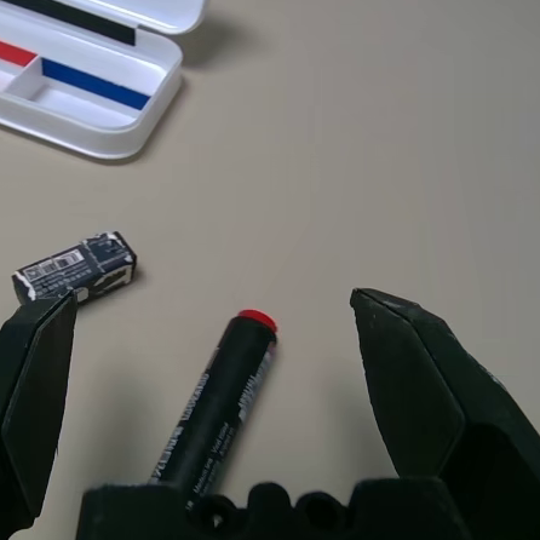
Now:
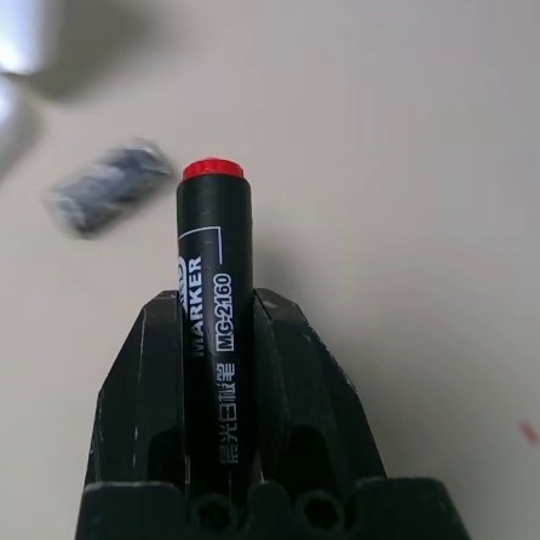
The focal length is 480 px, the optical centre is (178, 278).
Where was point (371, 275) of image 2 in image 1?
[344, 371]
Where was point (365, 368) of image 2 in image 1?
[351, 470]
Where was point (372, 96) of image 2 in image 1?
[323, 211]
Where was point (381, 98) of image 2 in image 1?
[331, 214]
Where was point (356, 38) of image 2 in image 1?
[303, 165]
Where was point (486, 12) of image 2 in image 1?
[404, 158]
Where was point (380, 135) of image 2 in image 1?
[334, 243]
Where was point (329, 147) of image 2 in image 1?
[290, 251]
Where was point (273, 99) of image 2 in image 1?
[235, 208]
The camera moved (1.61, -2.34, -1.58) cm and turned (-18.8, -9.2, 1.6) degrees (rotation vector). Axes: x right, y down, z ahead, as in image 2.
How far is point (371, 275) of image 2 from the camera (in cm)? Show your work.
Same point in image 1: (344, 371)
Lens distortion: small
Without the rotation = (344, 371) rotated by (18.8, 9.2, -1.6) degrees = (435, 206)
Shift in y = 206 - 275 = -69 px
Pixels from centre = 206 - 278 = -72 px
Depth = (focal length * move down - pixels from centre * move ahead) / shift = (480 * (-2.34) - (-72) * (-1.58)) / (-69) = (-1123.2 - 113.76) / (-69) = -1236.96 / (-69) = 17.9 cm
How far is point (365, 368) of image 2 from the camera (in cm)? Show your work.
Same point in image 1: (351, 470)
Lens distortion: small
Without the rotation = (351, 470) rotated by (18.8, 9.2, -1.6) degrees = (431, 304)
Shift in x = 431 - 365 = 66 px
Pixels from centre = 431 - 178 = 253 px
Depth = (focal length * move right - pixels from centre * move ahead) / shift = (480 * 1.61 - 253 * (-1.58)) / 66 = (772.8 - (-399.74)) / 66 = 1172.54 / 66 = 17.8 cm
